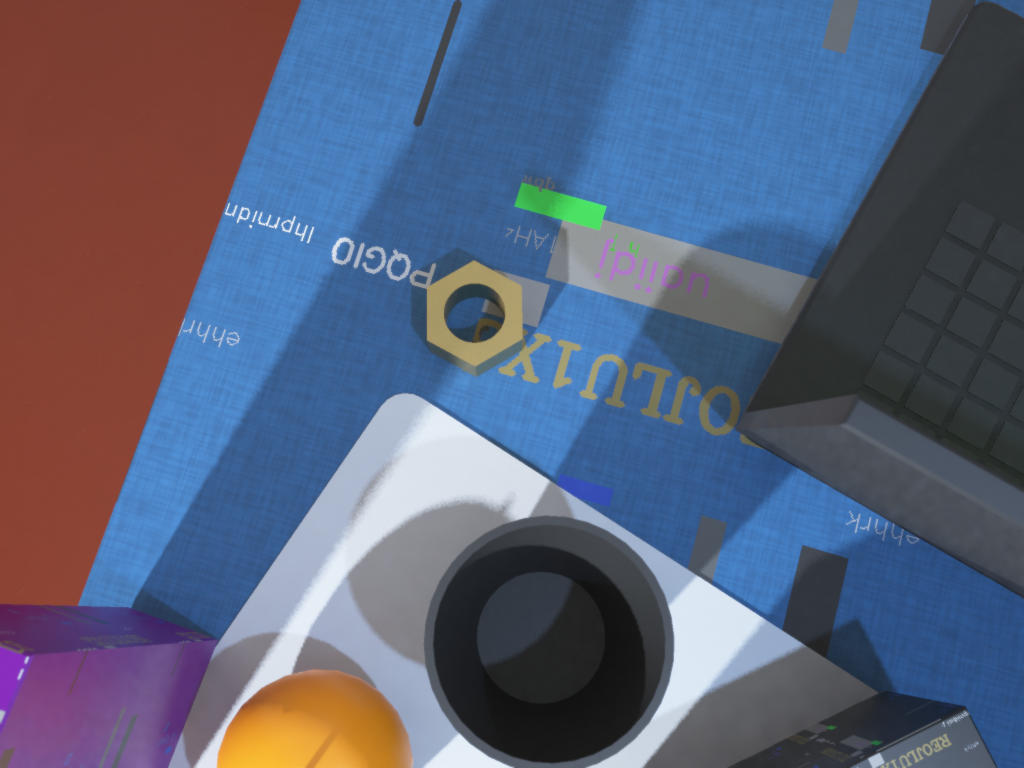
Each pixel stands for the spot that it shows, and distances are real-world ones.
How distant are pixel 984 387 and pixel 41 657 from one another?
0.36 meters

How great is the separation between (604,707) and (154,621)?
0.17m

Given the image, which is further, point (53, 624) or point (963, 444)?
point (963, 444)

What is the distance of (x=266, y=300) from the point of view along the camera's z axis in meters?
0.47

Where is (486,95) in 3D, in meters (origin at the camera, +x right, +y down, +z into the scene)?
(-0.011, -0.128, 0.487)

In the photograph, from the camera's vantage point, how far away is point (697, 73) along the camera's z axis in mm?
489

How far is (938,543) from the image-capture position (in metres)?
0.42

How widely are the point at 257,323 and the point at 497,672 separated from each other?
0.17 m

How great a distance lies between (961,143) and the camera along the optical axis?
18.52 inches

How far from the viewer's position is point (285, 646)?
43.6 centimetres

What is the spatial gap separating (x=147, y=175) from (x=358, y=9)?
0.90 meters

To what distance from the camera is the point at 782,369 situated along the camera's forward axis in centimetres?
44.9

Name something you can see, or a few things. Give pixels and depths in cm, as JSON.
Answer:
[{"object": "cup", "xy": [549, 643], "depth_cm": 43.3}]

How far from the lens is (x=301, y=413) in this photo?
457mm

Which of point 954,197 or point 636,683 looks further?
point 954,197

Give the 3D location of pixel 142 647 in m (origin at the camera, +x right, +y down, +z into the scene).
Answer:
(-0.116, 0.083, 0.345)

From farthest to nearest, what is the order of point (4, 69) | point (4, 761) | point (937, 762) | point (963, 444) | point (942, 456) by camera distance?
point (4, 69) → point (963, 444) → point (937, 762) → point (4, 761) → point (942, 456)

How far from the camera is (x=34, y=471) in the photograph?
123.5cm
